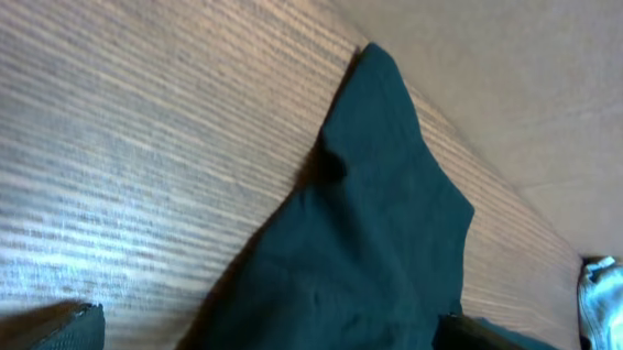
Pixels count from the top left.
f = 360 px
Input: For this image, determine the depth of the dark fabric at (348, 282).
1. 6.6in
2. 4.1in
Output: 1.
Input: In this wrist-cam shot, is the dark fabric at (348, 282) on the left or the right side of the fingers?
1. right
2. left
Output: 1.
